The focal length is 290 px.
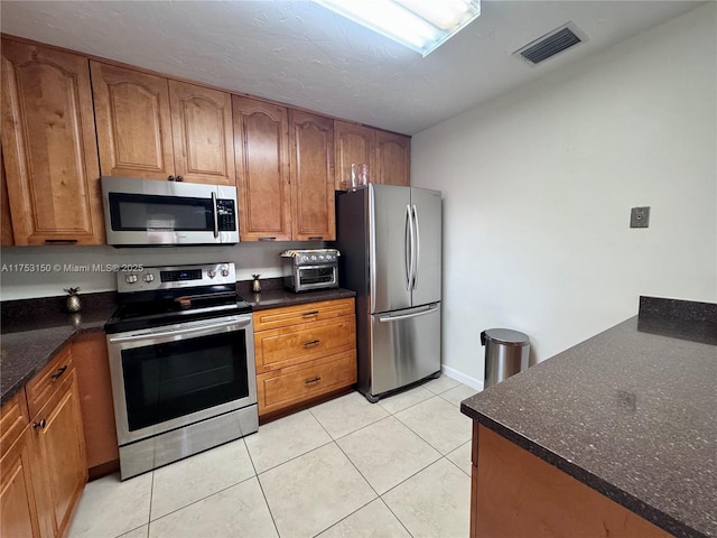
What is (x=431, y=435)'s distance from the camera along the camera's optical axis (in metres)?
2.01

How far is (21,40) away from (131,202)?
90 centimetres

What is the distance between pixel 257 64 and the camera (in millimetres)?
1780

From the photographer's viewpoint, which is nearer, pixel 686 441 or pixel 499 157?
pixel 686 441

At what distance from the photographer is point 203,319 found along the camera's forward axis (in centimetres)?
181

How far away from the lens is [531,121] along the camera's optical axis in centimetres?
207

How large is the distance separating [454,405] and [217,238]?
87.1 inches

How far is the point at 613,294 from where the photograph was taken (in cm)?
176

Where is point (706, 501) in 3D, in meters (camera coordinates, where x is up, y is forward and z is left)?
(-0.37, 0.47, -0.56)

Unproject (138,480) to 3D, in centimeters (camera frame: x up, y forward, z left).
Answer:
(-120, 168, 125)

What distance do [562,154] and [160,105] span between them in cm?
263

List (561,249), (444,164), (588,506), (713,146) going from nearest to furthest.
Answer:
(588,506), (713,146), (561,249), (444,164)

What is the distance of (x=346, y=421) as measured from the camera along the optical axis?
2.16 metres

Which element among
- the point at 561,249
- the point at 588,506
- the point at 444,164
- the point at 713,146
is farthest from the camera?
the point at 444,164

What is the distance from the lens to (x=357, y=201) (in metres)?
2.35

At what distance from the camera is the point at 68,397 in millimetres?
1442

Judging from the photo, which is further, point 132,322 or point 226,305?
point 226,305

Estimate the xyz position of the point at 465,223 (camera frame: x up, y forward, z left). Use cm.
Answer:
(40, 259, -94)

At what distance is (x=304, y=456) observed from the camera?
1825 mm

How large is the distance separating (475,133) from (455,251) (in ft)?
3.28

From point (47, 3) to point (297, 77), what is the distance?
1167 mm

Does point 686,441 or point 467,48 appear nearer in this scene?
point 686,441

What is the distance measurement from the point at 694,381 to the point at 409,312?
69.0 inches
